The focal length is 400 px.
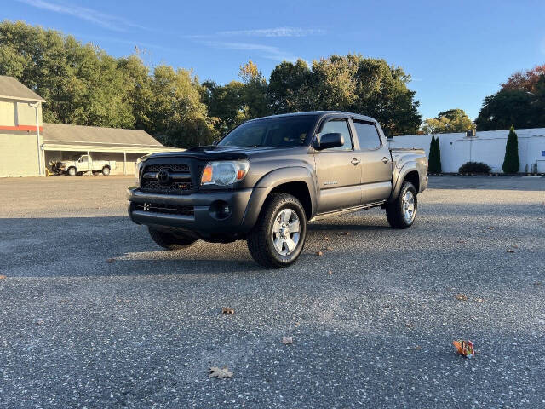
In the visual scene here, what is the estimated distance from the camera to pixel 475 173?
1266 inches

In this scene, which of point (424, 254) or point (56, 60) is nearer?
point (424, 254)

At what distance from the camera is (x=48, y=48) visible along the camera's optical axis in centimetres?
4584

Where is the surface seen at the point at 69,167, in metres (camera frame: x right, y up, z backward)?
(-17.64, 3.22, -35.16)

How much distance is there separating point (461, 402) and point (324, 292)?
71.3 inches

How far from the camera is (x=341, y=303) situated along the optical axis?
3.60 meters

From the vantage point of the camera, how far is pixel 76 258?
534 cm

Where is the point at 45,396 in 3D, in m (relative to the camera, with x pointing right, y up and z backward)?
(-1.25, -1.06, -2.22)

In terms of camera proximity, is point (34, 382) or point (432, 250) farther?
point (432, 250)

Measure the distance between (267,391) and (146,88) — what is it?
5750 cm

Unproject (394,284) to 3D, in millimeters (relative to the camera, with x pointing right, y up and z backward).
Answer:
(1257, -819, -4164)

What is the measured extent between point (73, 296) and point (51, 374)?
149 centimetres

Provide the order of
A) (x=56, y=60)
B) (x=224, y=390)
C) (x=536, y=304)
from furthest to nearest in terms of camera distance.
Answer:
1. (x=56, y=60)
2. (x=536, y=304)
3. (x=224, y=390)

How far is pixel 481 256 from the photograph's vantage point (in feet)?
17.6

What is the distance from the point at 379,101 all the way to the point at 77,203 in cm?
3942

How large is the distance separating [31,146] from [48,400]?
36.7 metres

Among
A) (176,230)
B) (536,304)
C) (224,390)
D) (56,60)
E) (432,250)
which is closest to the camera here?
(224,390)

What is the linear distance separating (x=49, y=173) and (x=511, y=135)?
126ft

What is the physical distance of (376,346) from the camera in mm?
2805

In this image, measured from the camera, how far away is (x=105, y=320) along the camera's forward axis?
3.27 m

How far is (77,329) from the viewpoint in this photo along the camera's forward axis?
3.12m

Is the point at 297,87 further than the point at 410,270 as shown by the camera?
Yes

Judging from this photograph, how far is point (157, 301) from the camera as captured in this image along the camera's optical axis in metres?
3.71
